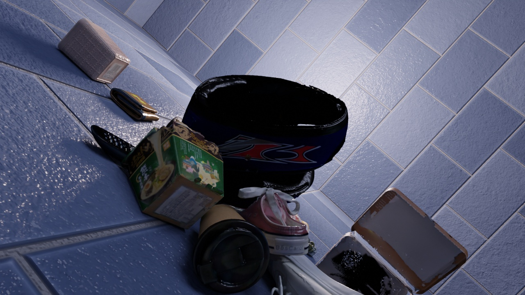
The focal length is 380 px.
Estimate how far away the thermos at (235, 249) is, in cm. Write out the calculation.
Edge pixels: (230, 206), (230, 293)
Physical size across the line of sight ≈ 11.5 cm
Size in pixels = 293 - 206 = 87 px
Depth = focal length × physical size / size in pixels = 380 × 11.5 / 87 = 50.2 cm
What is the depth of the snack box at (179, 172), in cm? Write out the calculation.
Edge pixels: (142, 212), (213, 142)
Physical size across the line of sight ≈ 14.0 cm
Size in pixels = √((213 - 142)² + (212 - 142)²) = 100 px
Depth = focal length × physical size / size in pixels = 380 × 14.0 / 100 = 53.2 cm
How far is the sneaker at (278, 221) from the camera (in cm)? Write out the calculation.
Edge pixels: (239, 190), (307, 252)
Physical size across the line of sight ≈ 14.8 cm
Size in pixels = √((307 - 239)² + (252 - 190)²) = 92 px
Depth = focal length × physical size / size in pixels = 380 × 14.8 / 92 = 61.1 cm
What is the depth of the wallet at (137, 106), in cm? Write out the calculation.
Edge pixels: (112, 87), (154, 121)
Physical size across the line of sight ≈ 12.0 cm
Size in pixels = √((154 - 112)² + (121 - 87)²) = 54 px
Depth = focal length × physical size / size in pixels = 380 × 12.0 / 54 = 84.4 cm
